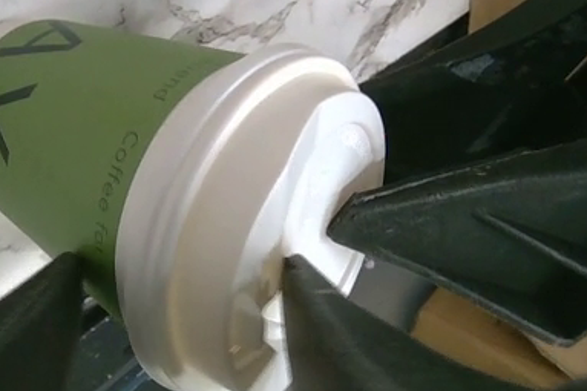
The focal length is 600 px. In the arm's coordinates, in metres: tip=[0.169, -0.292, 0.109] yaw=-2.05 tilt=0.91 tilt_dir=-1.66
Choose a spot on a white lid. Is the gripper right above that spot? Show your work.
White lid: at (252, 164)
Spot straight below the gripper: (180, 267)
Offset right in the image: about 0.006 m
Offset up in the image: about 0.032 m
Image right, in the arm's axes = (cos(yaw), sin(yaw)) = (cos(-2.05), sin(-2.05)) = (-0.461, -0.887)
Image up, in the arm's axes = (-sin(yaw), cos(yaw)) = (0.887, -0.461)
Move = offset right * image right + offset up * image up = 0.006 * (-0.461, -0.887) + 0.032 * (0.887, -0.461) = (0.026, -0.020) m
Target = tip + move = (0.169, -0.292) + (0.026, -0.020) = (0.195, -0.312) m
Length of the move = sqrt(0.026^2 + (-0.020)^2) = 0.033 m
Lined up (within 0.02 m)? 0.033 >= 0.02, so no
